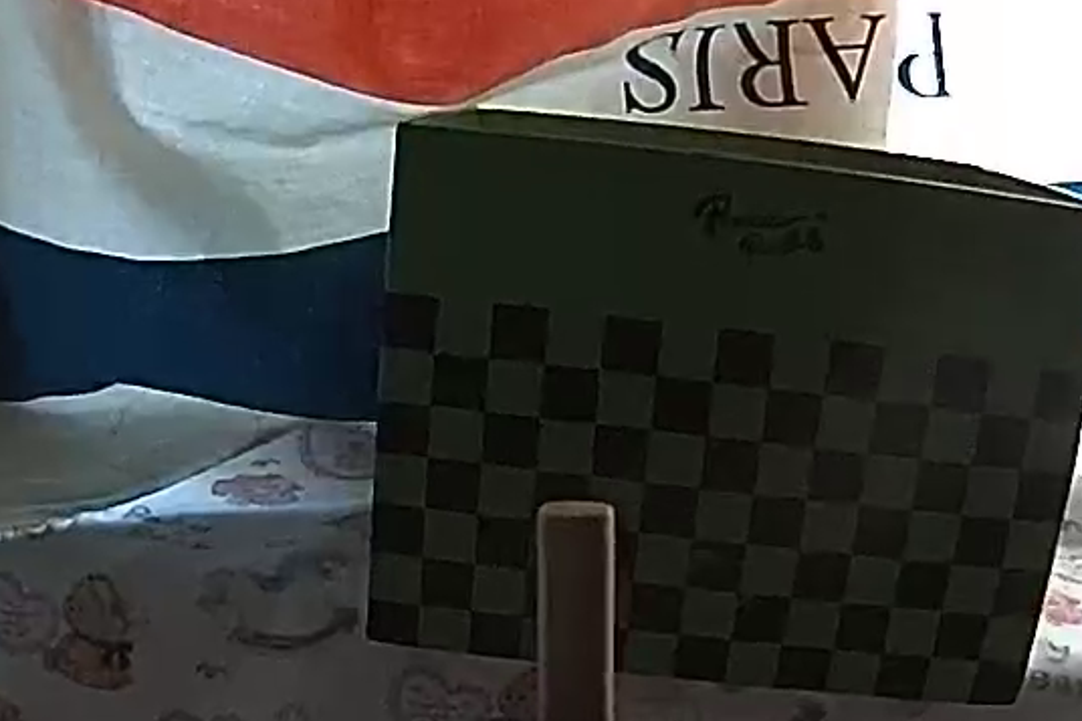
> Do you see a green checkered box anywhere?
Yes.
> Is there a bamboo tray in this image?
No.
